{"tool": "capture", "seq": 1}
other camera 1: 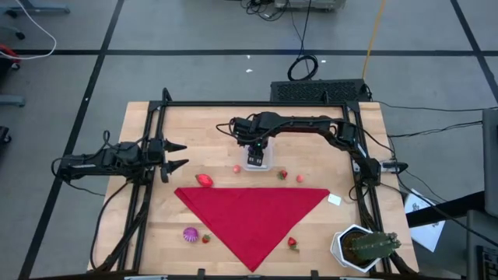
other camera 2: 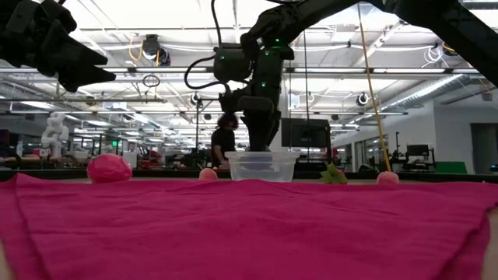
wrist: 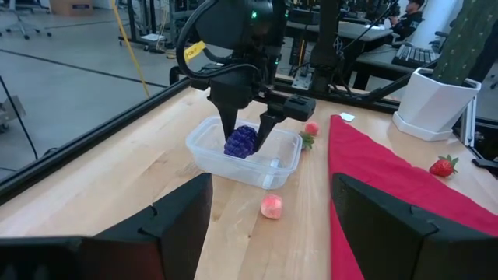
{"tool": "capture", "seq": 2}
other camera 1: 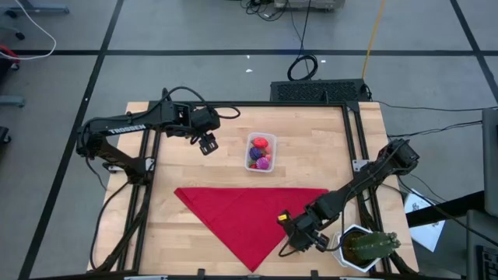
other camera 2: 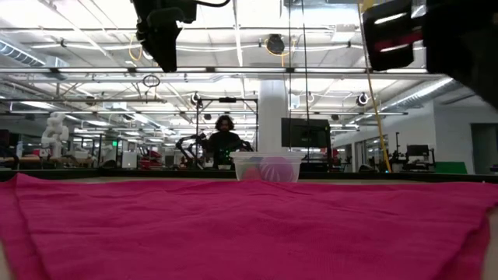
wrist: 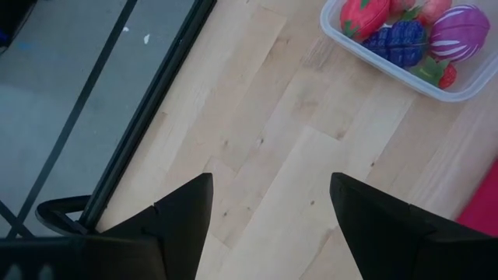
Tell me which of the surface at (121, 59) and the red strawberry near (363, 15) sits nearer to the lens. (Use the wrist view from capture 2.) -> The red strawberry near (363, 15).
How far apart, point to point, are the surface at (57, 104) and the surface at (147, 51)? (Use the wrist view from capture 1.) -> 2.02m.
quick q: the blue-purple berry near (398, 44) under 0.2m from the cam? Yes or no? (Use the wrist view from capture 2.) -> No.
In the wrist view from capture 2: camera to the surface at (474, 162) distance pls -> 0.27m.
